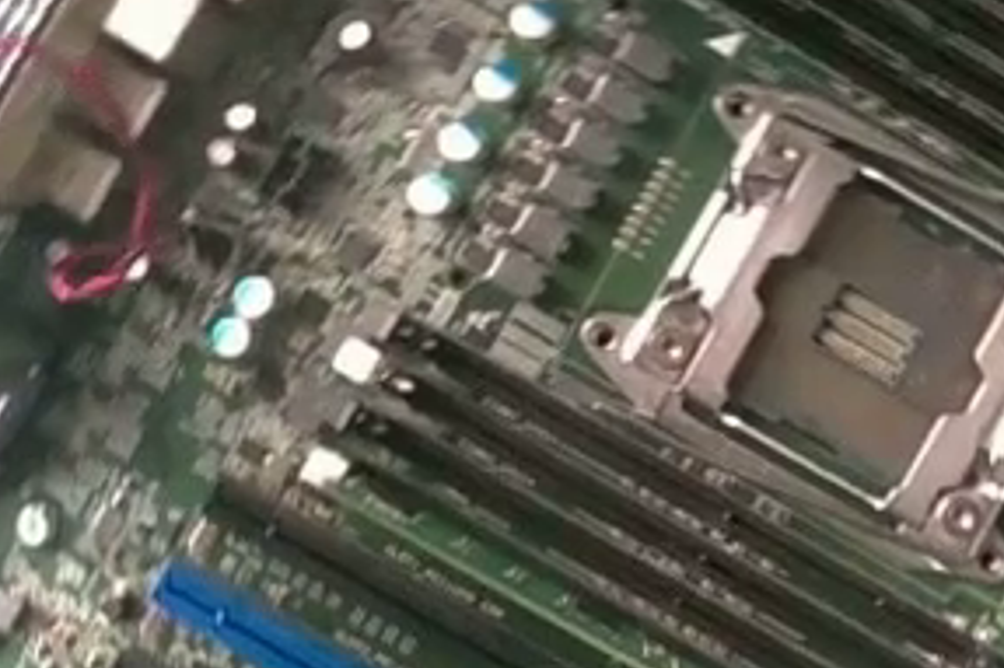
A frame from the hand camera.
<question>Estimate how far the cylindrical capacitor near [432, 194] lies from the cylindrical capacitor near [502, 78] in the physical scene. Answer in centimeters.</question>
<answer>2.8 cm</answer>
